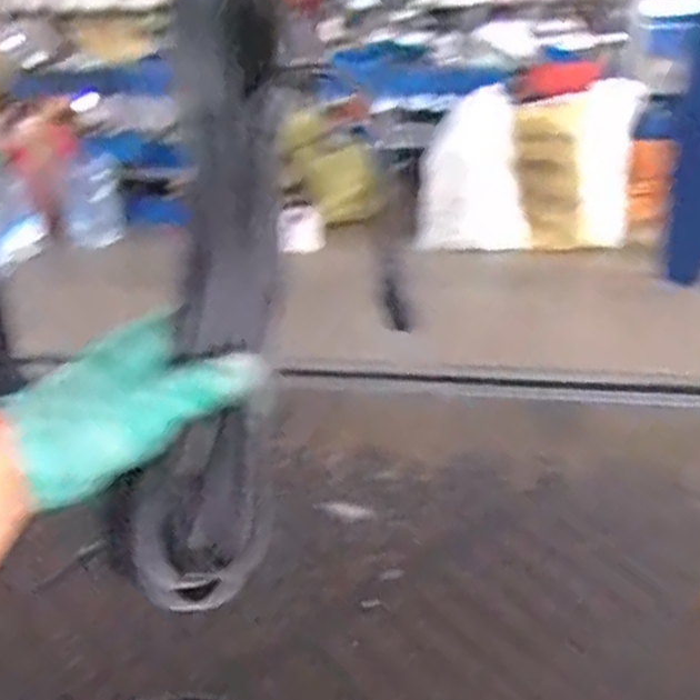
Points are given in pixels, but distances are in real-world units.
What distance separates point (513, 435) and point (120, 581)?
623 mm

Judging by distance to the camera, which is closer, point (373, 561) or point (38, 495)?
point (38, 495)

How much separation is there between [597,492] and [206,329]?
0.89 metres

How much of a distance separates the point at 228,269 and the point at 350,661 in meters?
0.57

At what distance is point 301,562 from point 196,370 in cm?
60.2

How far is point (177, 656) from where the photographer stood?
897 millimetres

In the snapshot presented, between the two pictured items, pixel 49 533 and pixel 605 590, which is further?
pixel 605 590

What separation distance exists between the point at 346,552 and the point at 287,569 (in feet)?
0.26

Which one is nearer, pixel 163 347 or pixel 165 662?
pixel 163 347

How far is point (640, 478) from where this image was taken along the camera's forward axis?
47.72 inches

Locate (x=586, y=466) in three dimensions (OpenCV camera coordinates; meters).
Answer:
(0.338, 0.167, 1.223)

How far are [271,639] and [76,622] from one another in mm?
209

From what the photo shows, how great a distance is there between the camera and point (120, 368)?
43.7cm

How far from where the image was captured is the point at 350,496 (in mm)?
1129

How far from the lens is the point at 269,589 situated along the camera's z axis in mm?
963

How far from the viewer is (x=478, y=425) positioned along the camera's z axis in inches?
49.42

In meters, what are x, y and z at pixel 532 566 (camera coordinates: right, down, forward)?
(0.214, 0.254, 0.995)

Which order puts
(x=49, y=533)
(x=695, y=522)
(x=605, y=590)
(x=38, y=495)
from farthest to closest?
1. (x=695, y=522)
2. (x=605, y=590)
3. (x=49, y=533)
4. (x=38, y=495)

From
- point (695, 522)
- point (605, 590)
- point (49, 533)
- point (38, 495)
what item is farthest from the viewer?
point (695, 522)

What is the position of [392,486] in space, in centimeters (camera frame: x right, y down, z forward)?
(5.9, 18.9, 116.5)

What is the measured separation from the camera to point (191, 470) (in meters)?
0.44

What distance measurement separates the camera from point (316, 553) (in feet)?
3.33

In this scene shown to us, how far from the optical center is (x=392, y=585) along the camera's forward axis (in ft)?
3.24
